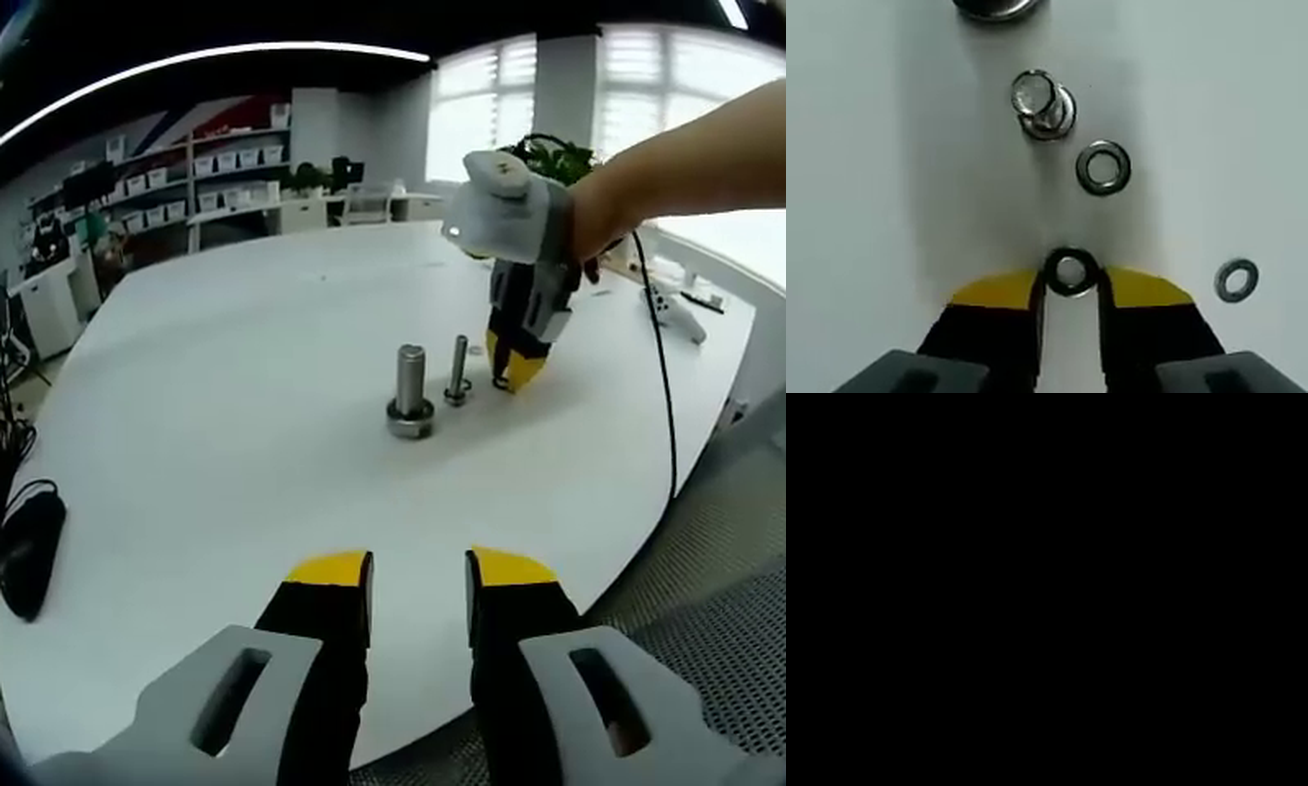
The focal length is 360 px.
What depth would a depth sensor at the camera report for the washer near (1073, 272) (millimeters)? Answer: 131 mm
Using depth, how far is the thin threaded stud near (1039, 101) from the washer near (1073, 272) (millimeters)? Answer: 83 mm
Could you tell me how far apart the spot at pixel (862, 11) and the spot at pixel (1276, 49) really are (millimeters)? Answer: 173 mm
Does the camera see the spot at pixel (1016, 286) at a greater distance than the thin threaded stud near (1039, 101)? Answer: yes
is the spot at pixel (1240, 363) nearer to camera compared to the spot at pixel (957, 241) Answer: yes
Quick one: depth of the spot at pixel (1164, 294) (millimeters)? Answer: 95 mm
